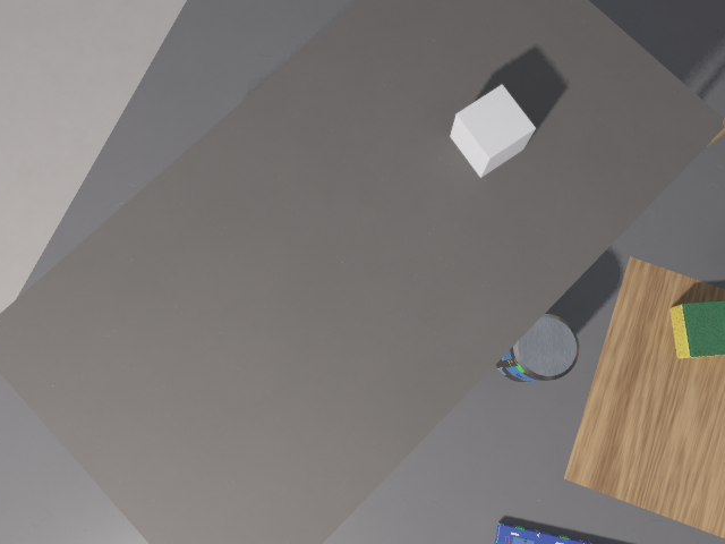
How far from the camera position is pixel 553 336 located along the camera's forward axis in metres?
0.618

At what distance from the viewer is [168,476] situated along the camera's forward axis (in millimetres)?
412

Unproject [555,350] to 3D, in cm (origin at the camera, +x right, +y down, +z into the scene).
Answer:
(19.1, 7.8, 61.6)

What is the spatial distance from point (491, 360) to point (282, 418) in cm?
14.3

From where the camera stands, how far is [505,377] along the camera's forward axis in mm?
732

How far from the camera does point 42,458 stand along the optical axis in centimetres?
73.0

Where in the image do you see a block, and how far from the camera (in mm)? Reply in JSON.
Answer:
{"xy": [492, 130], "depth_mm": 411}

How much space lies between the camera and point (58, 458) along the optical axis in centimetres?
73.0

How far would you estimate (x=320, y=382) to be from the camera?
0.421 m

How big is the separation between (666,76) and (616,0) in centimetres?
43.6

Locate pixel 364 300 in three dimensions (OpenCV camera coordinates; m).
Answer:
(0.001, 0.020, 0.430)

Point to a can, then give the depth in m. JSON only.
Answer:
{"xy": [542, 351], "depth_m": 0.616}

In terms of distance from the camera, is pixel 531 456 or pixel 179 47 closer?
pixel 531 456

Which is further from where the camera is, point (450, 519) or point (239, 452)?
point (450, 519)

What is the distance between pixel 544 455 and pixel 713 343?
227mm

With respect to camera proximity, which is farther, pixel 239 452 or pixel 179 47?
pixel 179 47

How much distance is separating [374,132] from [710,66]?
23.02 inches

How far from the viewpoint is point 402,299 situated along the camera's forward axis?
42.9 cm

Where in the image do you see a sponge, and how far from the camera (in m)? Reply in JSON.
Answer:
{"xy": [721, 328], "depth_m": 0.698}

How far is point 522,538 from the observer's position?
68.7 centimetres
